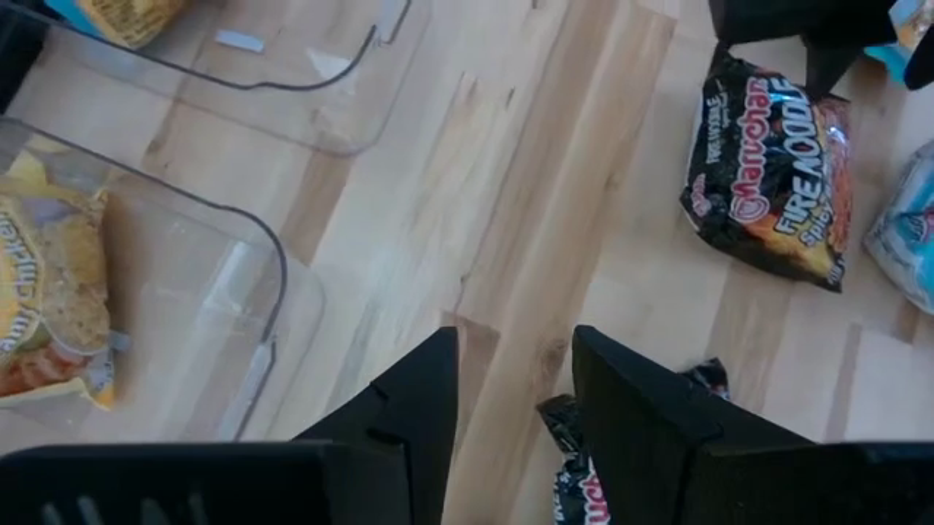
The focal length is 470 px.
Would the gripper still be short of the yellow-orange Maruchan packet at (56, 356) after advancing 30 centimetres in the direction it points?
no

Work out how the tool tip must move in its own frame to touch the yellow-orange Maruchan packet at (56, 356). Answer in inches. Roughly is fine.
left by 9 inches, then down by 3 inches, then forward by 5 inches

